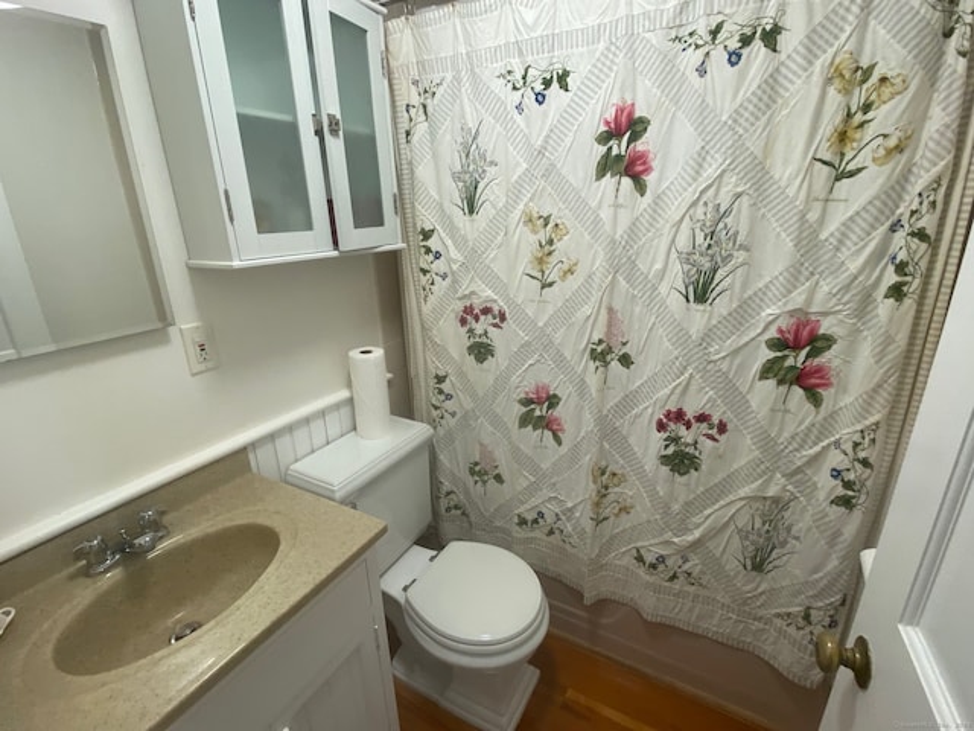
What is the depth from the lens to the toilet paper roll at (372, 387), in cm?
140.6
